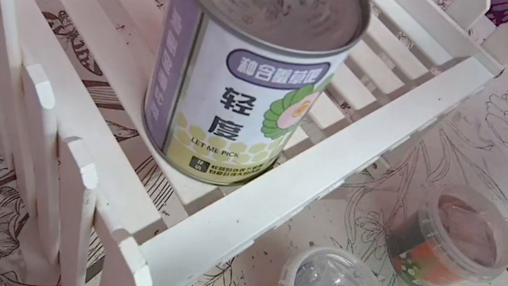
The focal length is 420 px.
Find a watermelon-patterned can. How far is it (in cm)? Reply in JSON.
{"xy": [268, 17], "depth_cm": 14.3}
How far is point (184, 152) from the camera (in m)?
0.185
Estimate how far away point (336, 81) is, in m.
0.257
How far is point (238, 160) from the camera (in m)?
0.181
